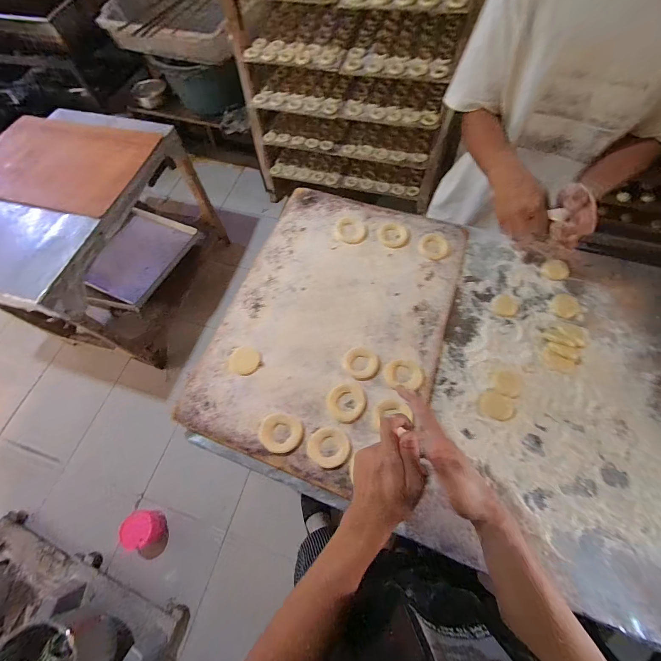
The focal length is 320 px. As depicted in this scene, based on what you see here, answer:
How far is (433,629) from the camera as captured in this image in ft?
1.11

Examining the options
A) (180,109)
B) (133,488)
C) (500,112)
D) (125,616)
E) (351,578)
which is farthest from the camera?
(180,109)

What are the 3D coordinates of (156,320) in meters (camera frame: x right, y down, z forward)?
(-0.856, -0.049, 1.540)

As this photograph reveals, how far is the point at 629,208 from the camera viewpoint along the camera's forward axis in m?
1.47

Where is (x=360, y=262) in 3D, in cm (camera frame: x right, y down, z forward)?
(6.3, -14.9, 68.8)

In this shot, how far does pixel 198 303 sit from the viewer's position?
1.65 m

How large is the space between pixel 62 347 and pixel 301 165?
1.66m

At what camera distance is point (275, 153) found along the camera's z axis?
1.87 m

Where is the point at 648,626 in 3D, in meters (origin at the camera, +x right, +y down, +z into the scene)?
(0.418, 0.389, 0.448)

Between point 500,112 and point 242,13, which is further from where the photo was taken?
point 242,13

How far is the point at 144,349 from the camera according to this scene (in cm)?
150.1

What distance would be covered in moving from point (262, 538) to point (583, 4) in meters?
1.72

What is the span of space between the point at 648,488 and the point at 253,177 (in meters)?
2.07

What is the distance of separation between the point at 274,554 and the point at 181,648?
0.42 m

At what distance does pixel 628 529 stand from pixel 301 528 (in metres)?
1.09

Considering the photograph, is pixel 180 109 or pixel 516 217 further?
pixel 180 109

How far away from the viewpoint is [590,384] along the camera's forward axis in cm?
57.8

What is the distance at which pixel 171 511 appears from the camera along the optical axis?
4.504 ft

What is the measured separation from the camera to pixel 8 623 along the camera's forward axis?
103.7 centimetres

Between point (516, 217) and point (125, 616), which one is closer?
point (516, 217)

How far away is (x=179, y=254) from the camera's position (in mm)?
1564

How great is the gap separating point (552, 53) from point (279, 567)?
1686 mm

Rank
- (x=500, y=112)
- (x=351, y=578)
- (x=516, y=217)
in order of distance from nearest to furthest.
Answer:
(x=351, y=578) → (x=516, y=217) → (x=500, y=112)
